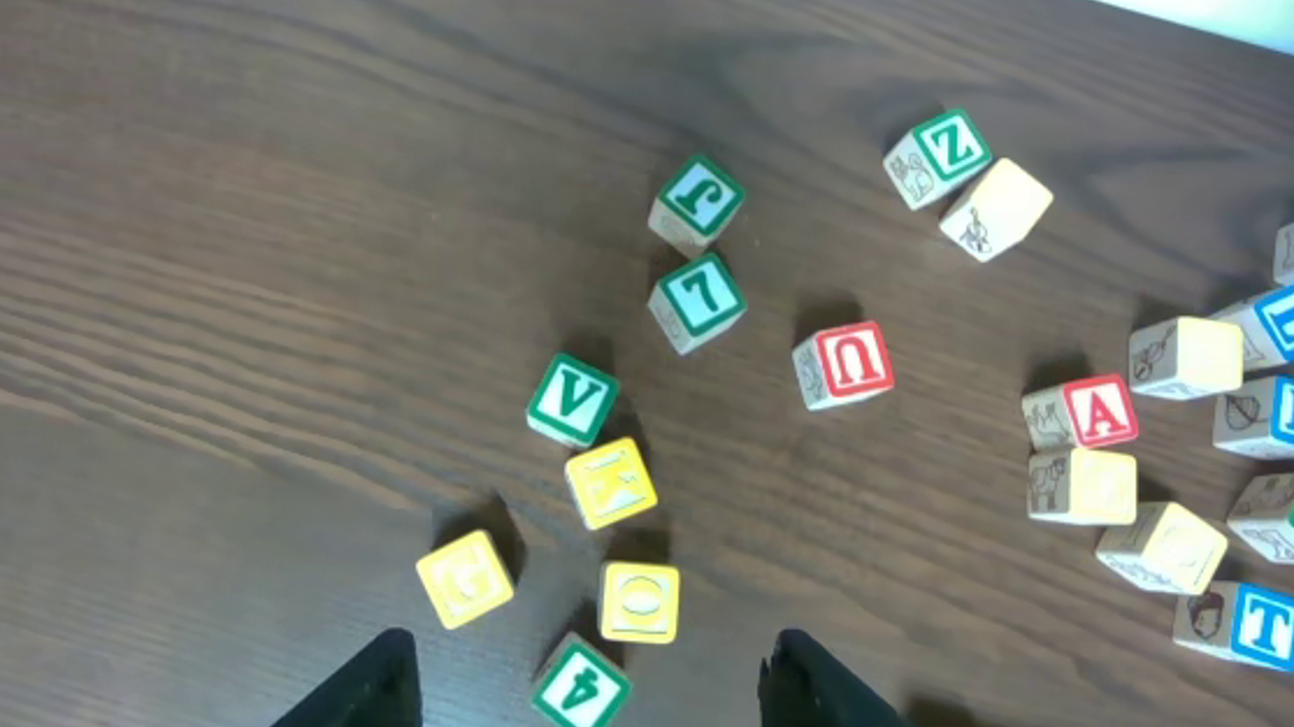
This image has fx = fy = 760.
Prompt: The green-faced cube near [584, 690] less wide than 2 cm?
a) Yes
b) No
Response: b)

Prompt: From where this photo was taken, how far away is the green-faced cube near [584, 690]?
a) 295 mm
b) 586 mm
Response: a)

